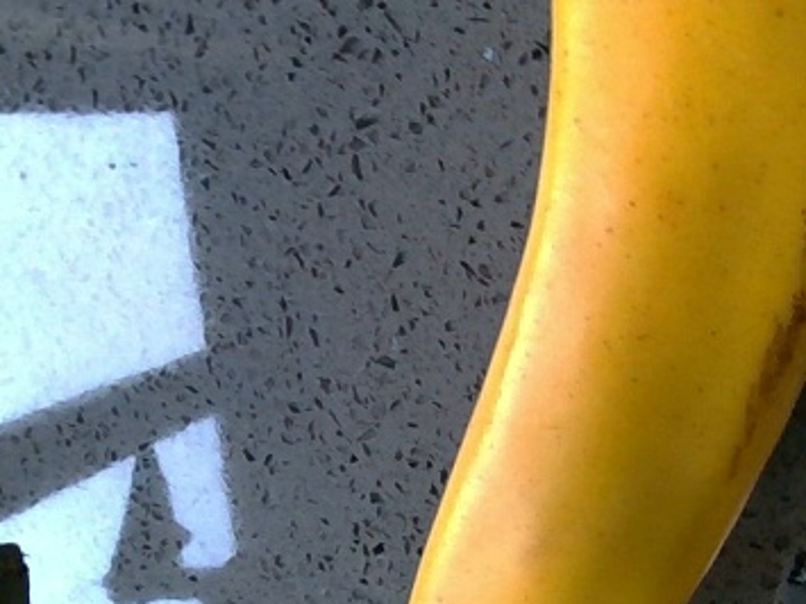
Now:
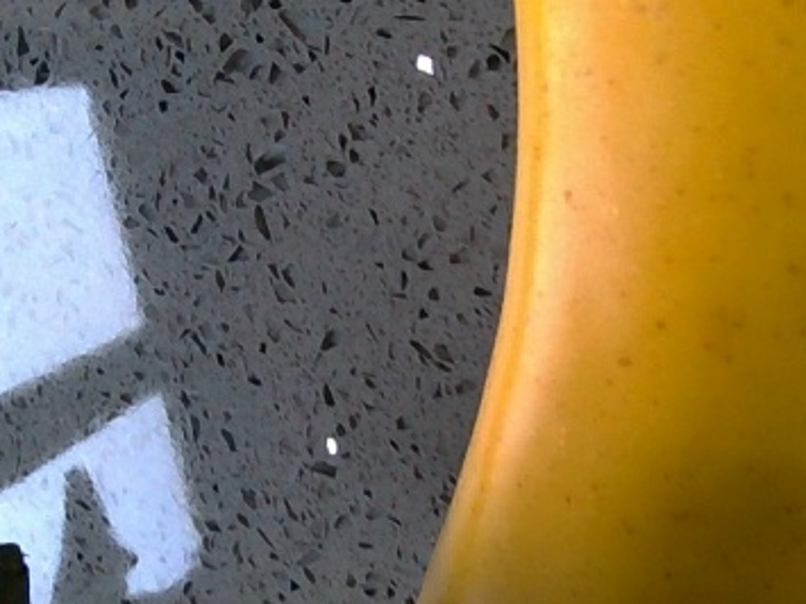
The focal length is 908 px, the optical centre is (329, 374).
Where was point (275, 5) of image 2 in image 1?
[382, 6]
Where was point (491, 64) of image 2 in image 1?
[535, 56]
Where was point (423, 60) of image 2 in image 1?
[486, 50]
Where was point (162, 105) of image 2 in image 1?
[290, 75]
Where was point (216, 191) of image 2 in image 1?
[324, 142]
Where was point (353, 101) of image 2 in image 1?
[432, 78]
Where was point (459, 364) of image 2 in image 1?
[497, 280]
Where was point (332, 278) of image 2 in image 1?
[406, 211]
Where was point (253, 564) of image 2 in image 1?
[323, 440]
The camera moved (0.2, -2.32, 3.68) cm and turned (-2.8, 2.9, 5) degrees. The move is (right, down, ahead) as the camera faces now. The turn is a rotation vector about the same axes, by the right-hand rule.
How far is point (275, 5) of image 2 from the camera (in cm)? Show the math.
Match in image 1: (382, 6)
Lens distortion: small
Corrected for the turn = (382, 6) rotated by (2.8, -2.9, -5) degrees = (302, -48)
Parallax in y = -48 − 5 = -53 px
Pixels from centre = -48 − 374 = -422 px
Depth = (focal length × move down − pixels from centre × move ahead) / parallax = (908 × (-2.32) − (-422) × 3.68) / (-53) = (-2106.56 − (-1552.96)) / (-53) = -553.6 / (-53) = 10.4 cm
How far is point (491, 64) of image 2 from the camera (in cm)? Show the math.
Match in image 1: (535, 56)
Lens distortion: small
Corrected for the turn = (535, 56) rotated by (2.8, -2.9, -5) degrees = (460, -6)
Parallax in y = -6 − 64 = -70 px
Pixels from centre = -6 − 374 = -380 px
Depth = (focal length × move down − pixels from centre × move ahead) / parallax = (908 × (-2.32) − (-380) × 3.68) / (-70) = (-2106.56 − (-1398.4)) / (-70) = -708.16 / (-70) = 10.1 cm
